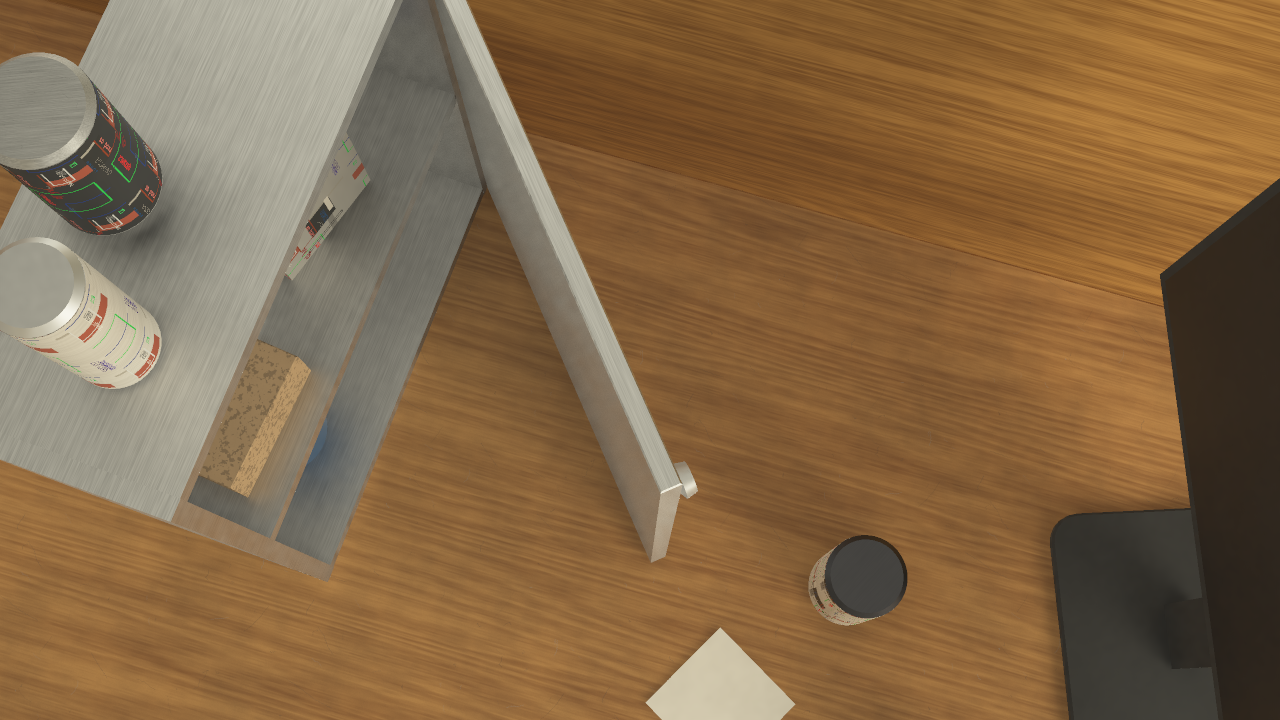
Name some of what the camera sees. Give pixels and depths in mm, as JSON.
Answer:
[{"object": "tile", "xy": [720, 687], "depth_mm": 1275}]

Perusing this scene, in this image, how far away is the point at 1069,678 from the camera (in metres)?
1.27

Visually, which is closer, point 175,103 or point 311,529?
point 175,103

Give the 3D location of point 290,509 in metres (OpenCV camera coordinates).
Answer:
(-0.305, 0.131, 1.295)

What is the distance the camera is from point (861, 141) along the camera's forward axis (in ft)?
4.97

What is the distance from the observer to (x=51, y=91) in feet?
2.57

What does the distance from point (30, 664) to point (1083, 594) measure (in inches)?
35.90

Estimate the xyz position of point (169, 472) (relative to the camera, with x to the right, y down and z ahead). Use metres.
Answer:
(-0.273, 0.065, 0.860)

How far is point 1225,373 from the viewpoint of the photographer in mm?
1108

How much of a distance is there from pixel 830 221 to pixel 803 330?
0.353ft

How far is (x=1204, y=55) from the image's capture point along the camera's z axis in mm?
1167

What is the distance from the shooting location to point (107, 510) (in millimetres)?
1308

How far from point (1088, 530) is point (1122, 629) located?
8.9cm

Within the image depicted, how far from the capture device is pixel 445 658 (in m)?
1.28

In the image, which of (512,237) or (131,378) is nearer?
(131,378)

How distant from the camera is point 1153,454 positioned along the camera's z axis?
4.347 feet

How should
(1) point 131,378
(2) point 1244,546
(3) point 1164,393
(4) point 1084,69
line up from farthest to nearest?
(3) point 1164,393, (4) point 1084,69, (2) point 1244,546, (1) point 131,378

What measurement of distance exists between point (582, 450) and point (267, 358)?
354 mm
